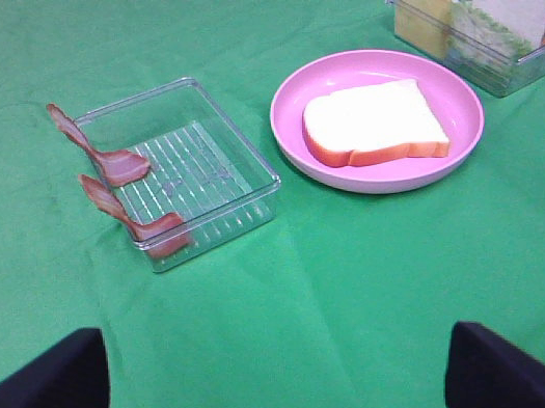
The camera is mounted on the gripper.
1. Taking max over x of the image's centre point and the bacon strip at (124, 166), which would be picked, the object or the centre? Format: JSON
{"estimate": "the centre"}
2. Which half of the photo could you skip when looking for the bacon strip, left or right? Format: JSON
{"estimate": "right"}
